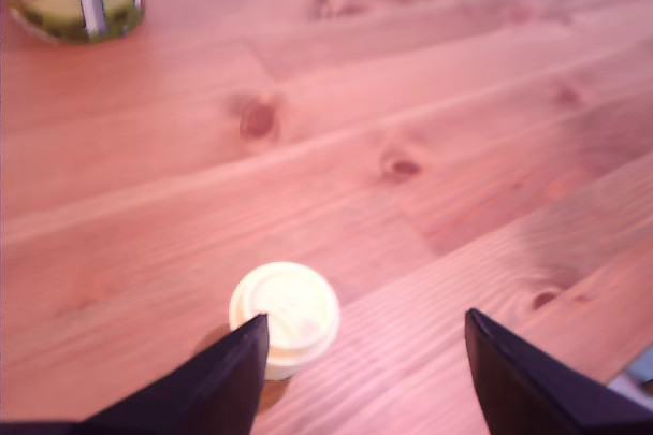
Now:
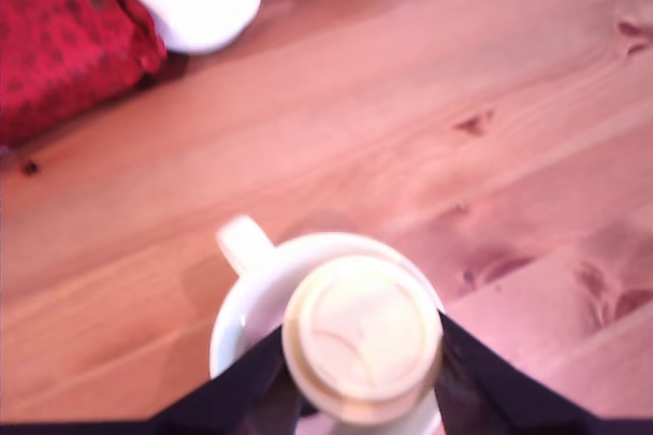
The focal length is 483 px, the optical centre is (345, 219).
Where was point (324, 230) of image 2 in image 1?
out of view
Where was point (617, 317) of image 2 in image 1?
[338, 14]
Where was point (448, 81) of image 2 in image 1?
out of view
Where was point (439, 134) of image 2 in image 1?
out of view
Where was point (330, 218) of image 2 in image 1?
out of view
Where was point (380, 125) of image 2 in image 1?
out of view
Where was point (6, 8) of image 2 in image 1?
out of view
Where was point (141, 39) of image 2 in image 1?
out of view
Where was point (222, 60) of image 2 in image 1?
out of view
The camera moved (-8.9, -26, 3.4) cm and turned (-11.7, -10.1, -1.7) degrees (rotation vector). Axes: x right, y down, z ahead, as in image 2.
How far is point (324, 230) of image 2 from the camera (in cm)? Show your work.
Match in image 1: out of view, so can't triangulate
Depth ~ 26.7 cm
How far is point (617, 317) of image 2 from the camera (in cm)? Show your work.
Match in image 1: (338, 14)
Lens distortion: small
With the camera's turn undone = (338, 14) rotated by (11.7, 10.1, 1.7) degrees = (437, -119)
Parallax in y = -119 - 317 = -436 px
Pixels from centre = -119 - 219 = -338 px
Depth = (focal length * move down - pixels from centre * move ahead) / parallax = (483 * (-26) - (-338) * 3.4) / (-436) = (-12558 - (-1149.2)) / (-436) = -11408.8 / (-436) = 26.2 cm
